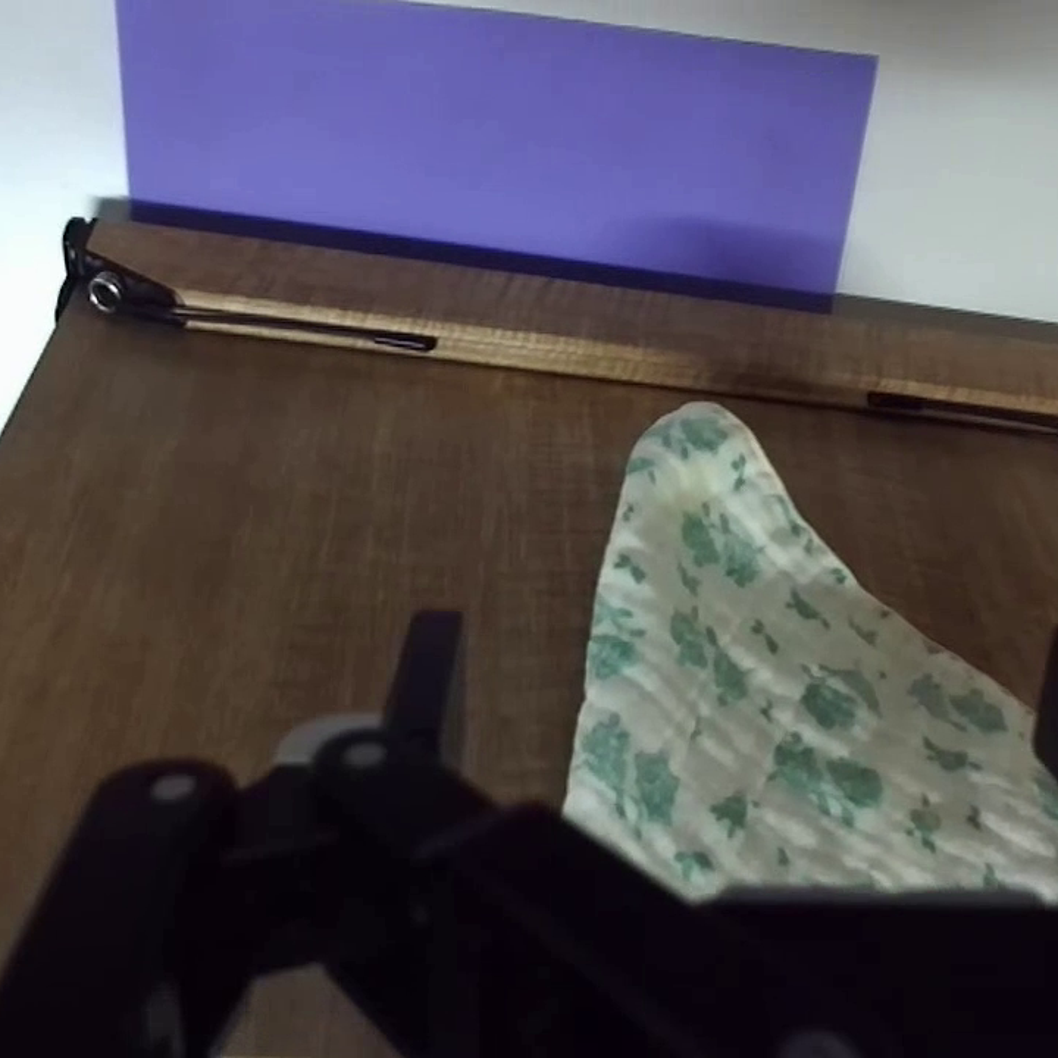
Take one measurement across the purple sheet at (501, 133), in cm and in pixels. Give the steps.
True span ≈ 26.0 cm
Edge pixels: (122, 89), (856, 176)
Apparent span = sqrt((856 - 122)^2 + (176 - 89)^2) = 739 px
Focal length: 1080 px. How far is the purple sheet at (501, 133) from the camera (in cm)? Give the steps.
Distance = focal length * true span / apparent span = 1080 * 26.0 / 739 = 38.0 cm
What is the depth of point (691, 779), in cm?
24.4
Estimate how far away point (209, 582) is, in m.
0.289
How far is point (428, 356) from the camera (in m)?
0.365
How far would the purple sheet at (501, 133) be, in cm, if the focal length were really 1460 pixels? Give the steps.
Distance = focal length * true span / apparent span = 1460 * 26.0 / 739 = 51.4 cm
